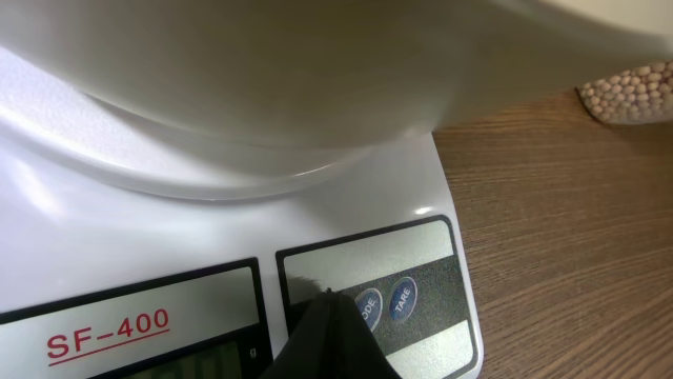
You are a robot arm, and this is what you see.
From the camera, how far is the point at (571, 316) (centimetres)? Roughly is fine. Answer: approx. 17 cm
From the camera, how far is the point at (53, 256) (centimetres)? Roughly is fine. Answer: approx. 7 cm
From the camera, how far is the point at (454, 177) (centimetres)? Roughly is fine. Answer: approx. 17 cm
